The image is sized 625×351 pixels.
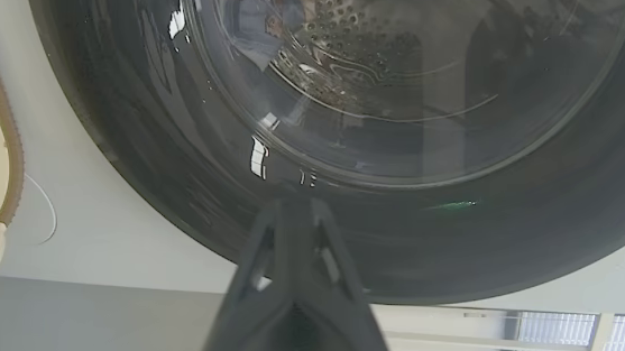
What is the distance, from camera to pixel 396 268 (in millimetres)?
417

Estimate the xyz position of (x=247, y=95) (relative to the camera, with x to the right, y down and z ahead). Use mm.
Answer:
(-48, -60, 412)

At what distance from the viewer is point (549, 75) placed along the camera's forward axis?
13.92 inches

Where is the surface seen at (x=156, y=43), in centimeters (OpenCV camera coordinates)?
(-10.4, -8.9, 35.9)

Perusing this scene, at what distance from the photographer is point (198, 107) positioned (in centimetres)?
38.9

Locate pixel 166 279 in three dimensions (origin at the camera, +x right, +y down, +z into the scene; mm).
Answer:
(-137, 99, 530)

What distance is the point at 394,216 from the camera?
411 millimetres

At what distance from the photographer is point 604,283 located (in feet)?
1.504

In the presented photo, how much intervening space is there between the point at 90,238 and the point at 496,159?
36.6 cm

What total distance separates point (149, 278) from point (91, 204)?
0.095m

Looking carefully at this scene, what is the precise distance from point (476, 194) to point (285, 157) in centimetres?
14.2

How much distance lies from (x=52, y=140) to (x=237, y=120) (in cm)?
16.6

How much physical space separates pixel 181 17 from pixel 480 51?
0.679 ft

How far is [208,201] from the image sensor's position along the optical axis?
16.39 inches

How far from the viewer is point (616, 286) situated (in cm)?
46.0

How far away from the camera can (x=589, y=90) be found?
34.6 cm

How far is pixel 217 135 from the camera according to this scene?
399 millimetres

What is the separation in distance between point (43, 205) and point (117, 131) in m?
0.167
